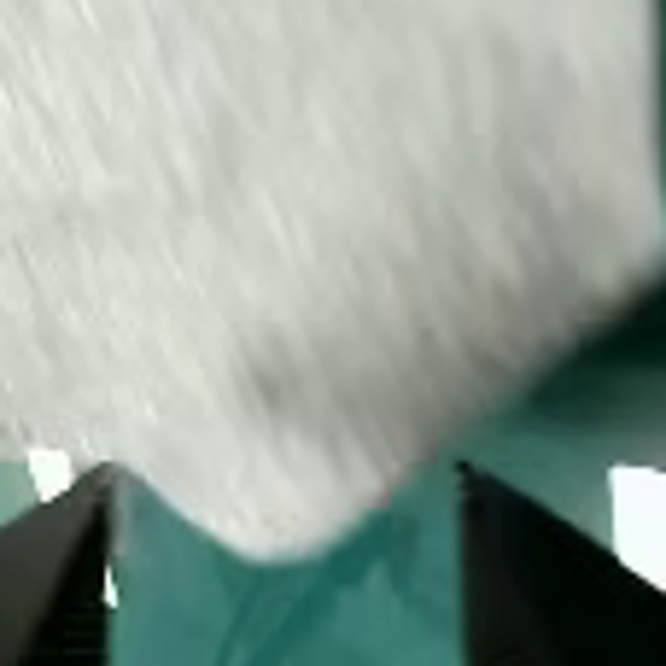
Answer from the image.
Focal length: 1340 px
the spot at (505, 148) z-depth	14.6 centimetres
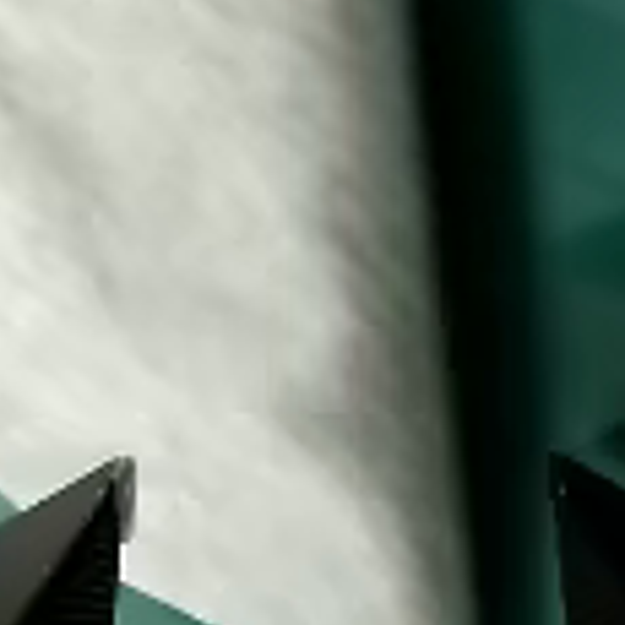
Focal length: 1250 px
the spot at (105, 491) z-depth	15.4 centimetres
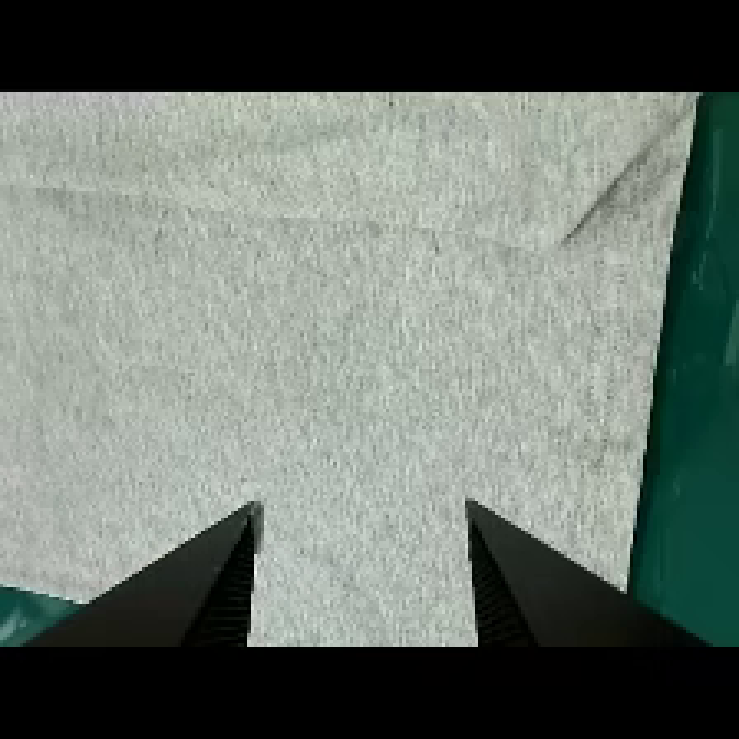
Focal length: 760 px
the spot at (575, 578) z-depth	12.3 centimetres
